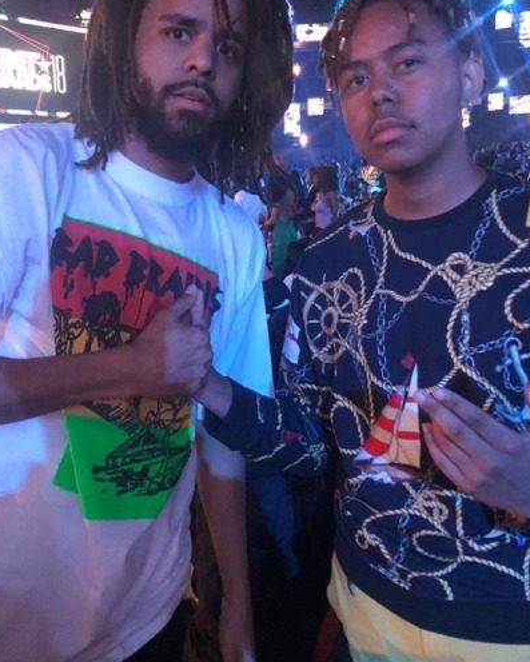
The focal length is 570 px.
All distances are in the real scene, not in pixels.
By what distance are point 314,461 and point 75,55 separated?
28.6 ft

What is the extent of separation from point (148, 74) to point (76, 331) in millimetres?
639

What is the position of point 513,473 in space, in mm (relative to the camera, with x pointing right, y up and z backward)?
(393, -224, -907)

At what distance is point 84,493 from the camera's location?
1209 millimetres

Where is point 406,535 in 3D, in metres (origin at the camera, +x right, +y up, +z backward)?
(0.31, -0.45, -1.27)

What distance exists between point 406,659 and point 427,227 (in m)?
0.99

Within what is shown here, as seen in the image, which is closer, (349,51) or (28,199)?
(28,199)

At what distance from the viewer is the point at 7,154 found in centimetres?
116

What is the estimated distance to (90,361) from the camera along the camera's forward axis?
1072 mm

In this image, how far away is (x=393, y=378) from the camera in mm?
1283

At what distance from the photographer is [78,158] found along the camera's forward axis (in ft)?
4.25

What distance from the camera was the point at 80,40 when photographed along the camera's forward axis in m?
8.45

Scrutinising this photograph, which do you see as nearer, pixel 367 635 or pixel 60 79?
pixel 367 635

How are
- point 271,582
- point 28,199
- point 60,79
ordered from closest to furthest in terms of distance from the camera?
point 28,199 < point 271,582 < point 60,79

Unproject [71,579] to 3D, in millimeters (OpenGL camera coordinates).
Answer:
(-404, -519, -1224)

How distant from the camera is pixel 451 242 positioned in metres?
1.26

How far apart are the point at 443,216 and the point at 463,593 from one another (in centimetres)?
82

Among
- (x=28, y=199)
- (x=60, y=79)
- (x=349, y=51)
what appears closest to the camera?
(x=28, y=199)

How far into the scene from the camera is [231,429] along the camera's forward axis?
51.0 inches

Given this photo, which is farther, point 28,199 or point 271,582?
point 271,582

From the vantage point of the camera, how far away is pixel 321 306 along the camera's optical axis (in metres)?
1.46

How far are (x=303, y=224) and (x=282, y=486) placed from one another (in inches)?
220

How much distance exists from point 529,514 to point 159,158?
3.58 ft
